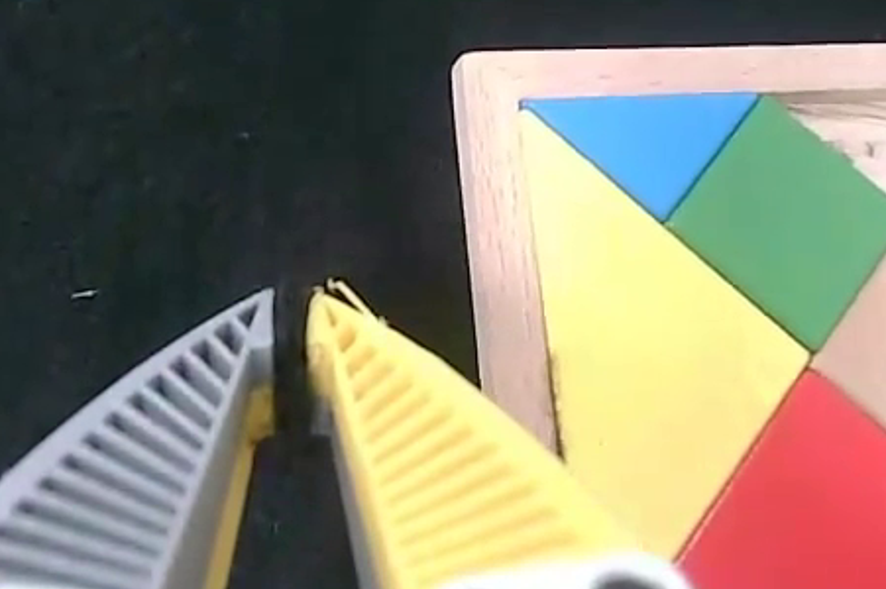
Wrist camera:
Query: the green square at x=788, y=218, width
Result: roughly 3.7cm
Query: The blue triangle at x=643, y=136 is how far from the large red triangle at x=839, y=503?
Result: Somewhere around 7.6cm.
